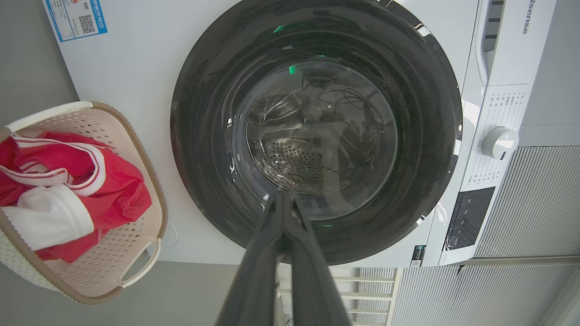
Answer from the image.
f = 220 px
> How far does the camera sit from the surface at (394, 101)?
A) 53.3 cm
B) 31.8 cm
B
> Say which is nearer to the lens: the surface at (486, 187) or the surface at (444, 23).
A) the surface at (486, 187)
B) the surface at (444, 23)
B
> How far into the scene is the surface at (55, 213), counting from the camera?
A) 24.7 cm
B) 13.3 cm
A
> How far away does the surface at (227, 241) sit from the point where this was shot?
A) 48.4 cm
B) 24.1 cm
A
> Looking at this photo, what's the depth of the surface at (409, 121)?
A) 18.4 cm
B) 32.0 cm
B
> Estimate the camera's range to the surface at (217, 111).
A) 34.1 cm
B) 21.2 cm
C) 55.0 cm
A
